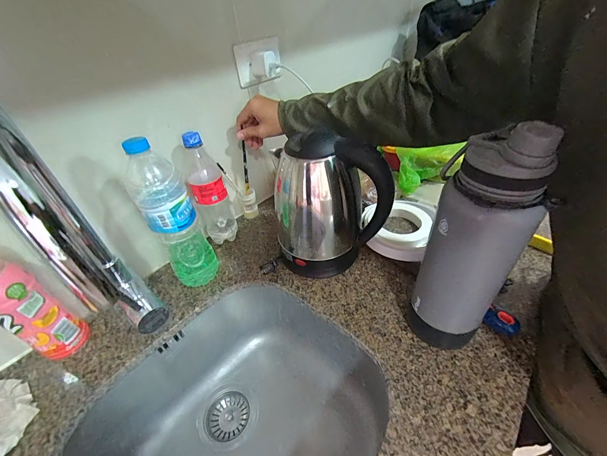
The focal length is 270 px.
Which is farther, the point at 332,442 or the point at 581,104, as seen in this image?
the point at 332,442

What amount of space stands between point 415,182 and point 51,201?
0.643m

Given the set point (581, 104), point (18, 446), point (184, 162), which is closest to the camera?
point (581, 104)

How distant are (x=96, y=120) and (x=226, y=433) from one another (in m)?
0.594

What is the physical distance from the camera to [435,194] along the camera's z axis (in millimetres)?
646

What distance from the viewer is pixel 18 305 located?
0.342 m

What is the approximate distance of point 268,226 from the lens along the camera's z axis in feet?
2.083

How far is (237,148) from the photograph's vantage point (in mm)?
588

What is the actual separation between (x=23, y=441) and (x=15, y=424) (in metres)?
0.027

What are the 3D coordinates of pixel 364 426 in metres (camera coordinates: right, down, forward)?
(0.110, 0.358, 0.487)

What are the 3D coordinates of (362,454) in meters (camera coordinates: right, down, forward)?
(0.101, 0.385, 0.461)

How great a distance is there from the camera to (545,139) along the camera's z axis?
8.32 inches

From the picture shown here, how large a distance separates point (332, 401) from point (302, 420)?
0.218 feet

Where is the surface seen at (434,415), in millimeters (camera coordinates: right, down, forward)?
(159, 227, 328)

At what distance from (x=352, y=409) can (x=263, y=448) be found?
17.7 centimetres

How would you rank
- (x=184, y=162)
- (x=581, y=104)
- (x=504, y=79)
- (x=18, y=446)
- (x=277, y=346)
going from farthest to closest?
(x=277, y=346) > (x=184, y=162) > (x=18, y=446) > (x=504, y=79) > (x=581, y=104)

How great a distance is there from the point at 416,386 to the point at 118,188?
1.765ft

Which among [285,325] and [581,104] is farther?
[285,325]

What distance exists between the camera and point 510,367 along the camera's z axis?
0.361m

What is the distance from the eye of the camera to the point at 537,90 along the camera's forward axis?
26.5cm

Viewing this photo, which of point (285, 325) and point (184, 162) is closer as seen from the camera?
point (184, 162)

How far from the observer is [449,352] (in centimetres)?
38.3

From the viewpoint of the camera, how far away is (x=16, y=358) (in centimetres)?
41.9
